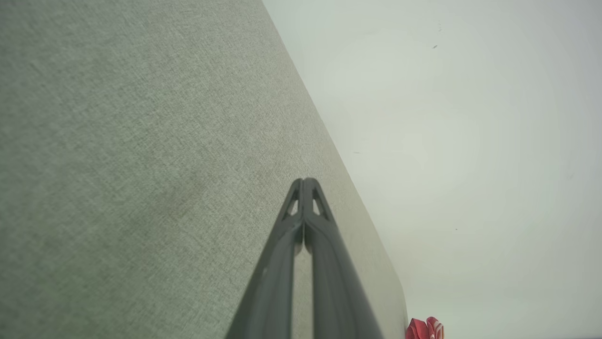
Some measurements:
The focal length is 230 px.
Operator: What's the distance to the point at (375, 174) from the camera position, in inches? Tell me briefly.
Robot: In camera coordinates, the point at (375, 174) has a depth of 26.3 in.
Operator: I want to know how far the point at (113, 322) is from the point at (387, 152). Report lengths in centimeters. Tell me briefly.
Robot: As the crow flies, the point at (113, 322) to the point at (387, 152) is 63.4 cm.
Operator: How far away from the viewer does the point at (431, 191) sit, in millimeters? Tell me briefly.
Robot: The z-distance from the camera to the point at (431, 191) is 659 mm.
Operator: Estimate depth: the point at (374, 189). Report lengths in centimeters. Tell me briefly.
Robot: Seen from the camera, the point at (374, 189) lies at a depth of 69.2 cm.
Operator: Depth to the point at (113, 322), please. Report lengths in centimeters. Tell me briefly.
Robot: The distance between the lens and the point at (113, 322) is 10.1 cm.
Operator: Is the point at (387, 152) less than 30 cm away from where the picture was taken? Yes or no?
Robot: no
